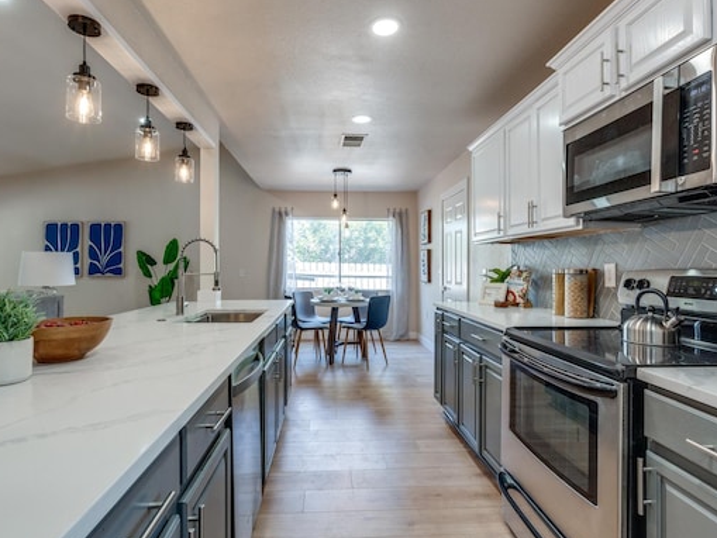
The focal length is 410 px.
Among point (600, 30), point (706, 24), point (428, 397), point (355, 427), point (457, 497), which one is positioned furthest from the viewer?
point (428, 397)

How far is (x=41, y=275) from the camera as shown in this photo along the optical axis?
4.08m

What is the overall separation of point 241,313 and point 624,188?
7.00 ft

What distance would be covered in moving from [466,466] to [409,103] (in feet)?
8.49

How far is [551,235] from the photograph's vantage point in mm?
2545

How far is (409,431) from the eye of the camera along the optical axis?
300 cm

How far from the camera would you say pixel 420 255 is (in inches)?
260

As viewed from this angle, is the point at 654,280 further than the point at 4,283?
No

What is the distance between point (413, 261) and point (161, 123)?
4.12 meters

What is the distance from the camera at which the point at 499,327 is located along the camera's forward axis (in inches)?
83.1

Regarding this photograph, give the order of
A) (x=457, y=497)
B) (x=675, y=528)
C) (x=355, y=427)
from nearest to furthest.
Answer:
(x=675, y=528)
(x=457, y=497)
(x=355, y=427)

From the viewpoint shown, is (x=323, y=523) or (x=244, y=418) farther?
(x=323, y=523)

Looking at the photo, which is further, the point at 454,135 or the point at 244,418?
the point at 454,135

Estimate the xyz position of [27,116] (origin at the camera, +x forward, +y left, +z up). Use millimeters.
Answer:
(3815, 3159, 1456)

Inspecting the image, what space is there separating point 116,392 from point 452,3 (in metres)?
2.15

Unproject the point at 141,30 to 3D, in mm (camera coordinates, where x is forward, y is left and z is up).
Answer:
(2106, 1130, 1239)

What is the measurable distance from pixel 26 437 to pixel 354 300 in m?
4.54

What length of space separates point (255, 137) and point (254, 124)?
1.18 ft

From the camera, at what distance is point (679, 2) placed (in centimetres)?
140

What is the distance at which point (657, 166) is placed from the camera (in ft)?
4.81

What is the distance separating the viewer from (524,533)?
5.79ft

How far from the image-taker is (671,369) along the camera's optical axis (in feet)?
3.90

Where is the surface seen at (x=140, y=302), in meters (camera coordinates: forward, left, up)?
(5.65, 3.05, -0.46)
